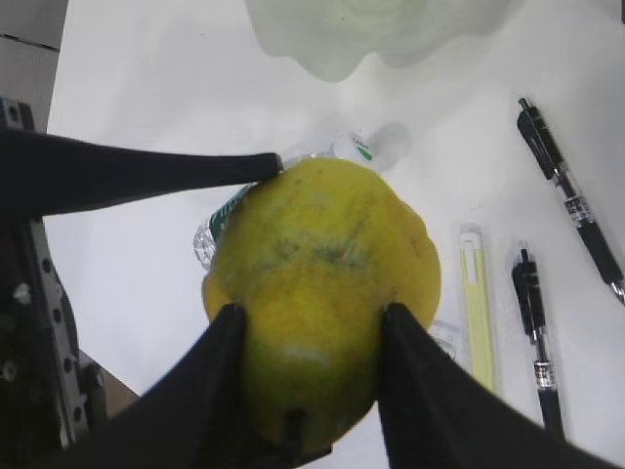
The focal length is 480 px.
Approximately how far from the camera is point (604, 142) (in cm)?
31.0

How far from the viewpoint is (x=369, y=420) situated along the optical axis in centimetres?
40.0

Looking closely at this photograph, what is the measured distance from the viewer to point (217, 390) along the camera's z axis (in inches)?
3.20

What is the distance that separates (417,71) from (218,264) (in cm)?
30.1

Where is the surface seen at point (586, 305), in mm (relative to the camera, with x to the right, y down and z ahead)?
(176, 58, 314)

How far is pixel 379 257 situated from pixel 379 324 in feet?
0.055

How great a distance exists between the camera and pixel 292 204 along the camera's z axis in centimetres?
12.1

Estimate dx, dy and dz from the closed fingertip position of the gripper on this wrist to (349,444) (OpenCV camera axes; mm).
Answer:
(31, 169, 290)

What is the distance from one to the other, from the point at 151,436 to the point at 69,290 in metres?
0.672

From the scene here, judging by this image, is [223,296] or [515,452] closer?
[515,452]

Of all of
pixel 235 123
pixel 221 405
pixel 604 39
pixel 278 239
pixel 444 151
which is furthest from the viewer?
pixel 235 123

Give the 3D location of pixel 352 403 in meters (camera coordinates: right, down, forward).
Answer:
(0.008, 0.039, 0.099)

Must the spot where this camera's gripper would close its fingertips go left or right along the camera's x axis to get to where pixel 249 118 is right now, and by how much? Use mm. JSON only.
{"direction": "left", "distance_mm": 64}

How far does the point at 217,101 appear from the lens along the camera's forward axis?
1.653ft

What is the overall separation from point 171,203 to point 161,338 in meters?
0.155

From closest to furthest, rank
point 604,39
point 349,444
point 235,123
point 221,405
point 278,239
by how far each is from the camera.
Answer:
point 221,405 < point 278,239 < point 604,39 < point 349,444 < point 235,123

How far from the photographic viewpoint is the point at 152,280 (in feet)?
1.836

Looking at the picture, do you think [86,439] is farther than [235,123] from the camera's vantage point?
No

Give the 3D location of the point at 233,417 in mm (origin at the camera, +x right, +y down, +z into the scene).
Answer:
(-16, 40, 96)

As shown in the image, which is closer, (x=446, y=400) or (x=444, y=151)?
(x=446, y=400)

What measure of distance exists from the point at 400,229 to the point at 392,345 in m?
0.037

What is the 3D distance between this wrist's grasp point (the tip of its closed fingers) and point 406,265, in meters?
0.028

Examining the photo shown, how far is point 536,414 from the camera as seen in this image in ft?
1.080

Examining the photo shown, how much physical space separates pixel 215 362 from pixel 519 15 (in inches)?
13.52

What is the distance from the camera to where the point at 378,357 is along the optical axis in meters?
0.106

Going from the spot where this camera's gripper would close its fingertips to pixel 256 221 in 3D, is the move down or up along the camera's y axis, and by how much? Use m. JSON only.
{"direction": "up", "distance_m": 0.024}

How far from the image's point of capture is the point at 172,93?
21.38 inches
